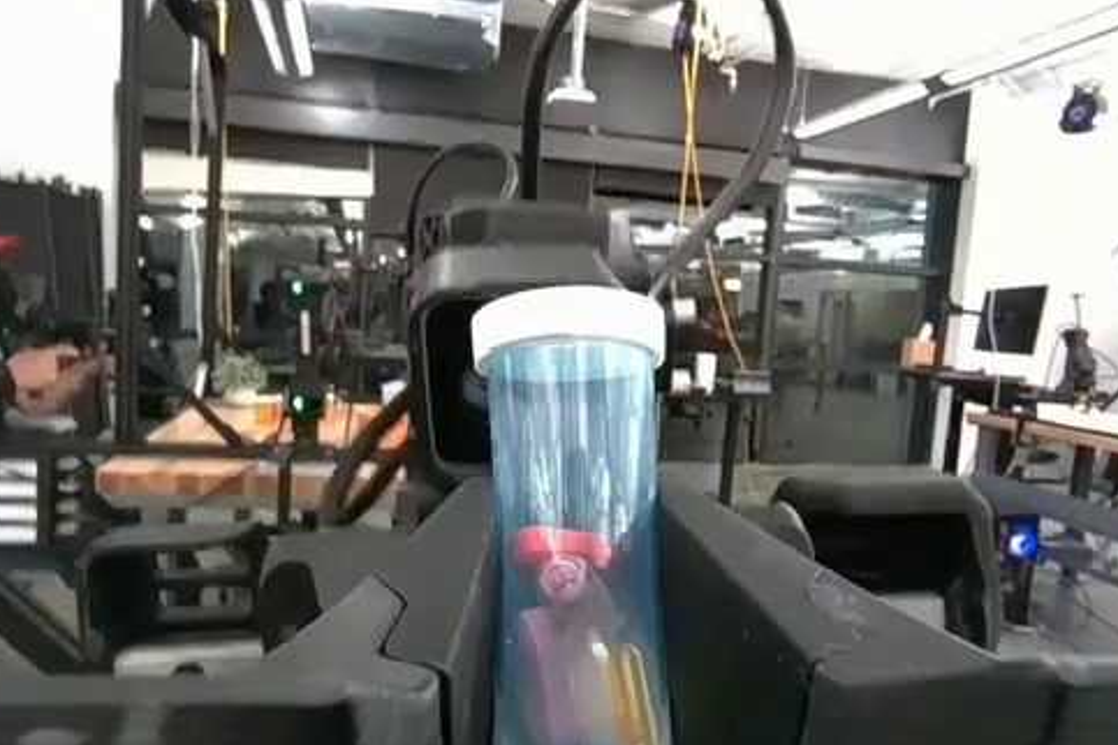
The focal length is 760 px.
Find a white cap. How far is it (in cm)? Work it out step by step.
Position in the image: (607, 313)
Opposite edges: (472, 332), (664, 322)
Size in the image = sqrt((664 - 472)**2 + (332 - 322)**2) = 192 px
Actual size ~ 2.4 cm
Depth = focal length * actual size / size in the image = 760 * 2.4 / 192 = 9.5 cm
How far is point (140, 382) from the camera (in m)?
1.59
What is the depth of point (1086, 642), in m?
2.74
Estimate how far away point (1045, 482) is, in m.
3.18
